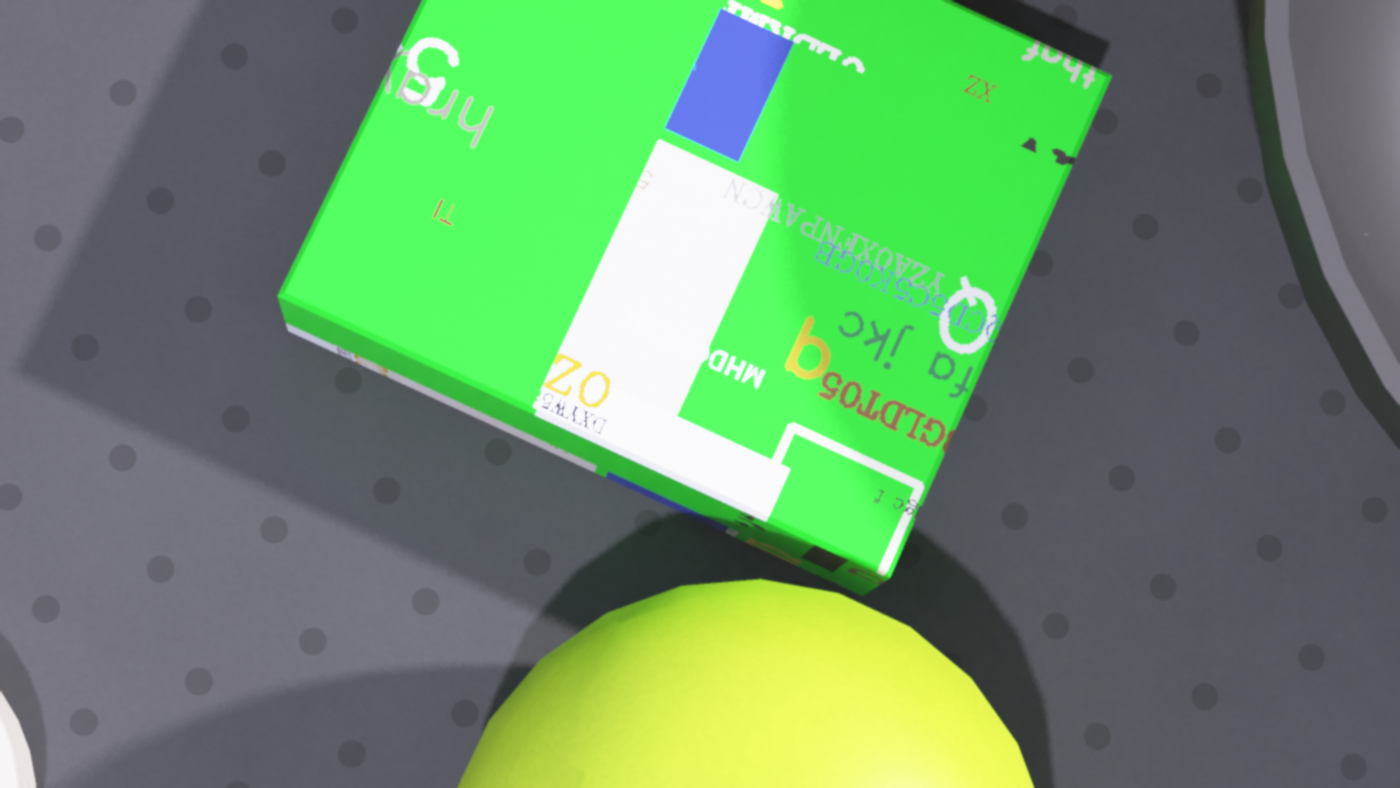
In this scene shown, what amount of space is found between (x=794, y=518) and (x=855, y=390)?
0.78 inches

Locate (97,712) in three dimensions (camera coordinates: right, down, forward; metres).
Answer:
(-0.086, 0.045, 0.440)

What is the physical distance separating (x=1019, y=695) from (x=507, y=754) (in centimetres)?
9.3

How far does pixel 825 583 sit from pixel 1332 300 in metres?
0.095

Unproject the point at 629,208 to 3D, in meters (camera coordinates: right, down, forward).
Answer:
(-0.010, -0.026, 0.427)

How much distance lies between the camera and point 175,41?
0.455 m

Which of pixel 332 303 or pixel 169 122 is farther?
pixel 169 122

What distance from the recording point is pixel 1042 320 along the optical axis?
459 millimetres

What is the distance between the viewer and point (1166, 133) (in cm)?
46.5

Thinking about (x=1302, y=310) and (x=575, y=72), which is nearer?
(x=575, y=72)

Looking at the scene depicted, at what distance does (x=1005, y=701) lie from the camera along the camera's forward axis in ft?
1.476

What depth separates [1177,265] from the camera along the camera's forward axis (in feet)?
1.516

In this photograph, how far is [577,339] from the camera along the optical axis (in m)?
0.423

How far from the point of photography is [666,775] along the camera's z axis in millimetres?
374

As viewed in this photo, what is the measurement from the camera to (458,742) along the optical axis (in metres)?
0.443

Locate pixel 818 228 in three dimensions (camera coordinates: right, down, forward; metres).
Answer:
(0.016, -0.023, 0.428)

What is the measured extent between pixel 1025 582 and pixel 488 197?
0.098 m

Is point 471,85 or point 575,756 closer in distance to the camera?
point 575,756

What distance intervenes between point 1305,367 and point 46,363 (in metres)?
0.185

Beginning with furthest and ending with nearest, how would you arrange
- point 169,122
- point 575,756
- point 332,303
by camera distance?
point 169,122 > point 332,303 > point 575,756

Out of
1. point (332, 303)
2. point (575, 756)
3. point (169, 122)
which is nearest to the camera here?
point (575, 756)

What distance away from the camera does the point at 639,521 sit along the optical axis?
45.0 cm

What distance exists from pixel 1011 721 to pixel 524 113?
113mm
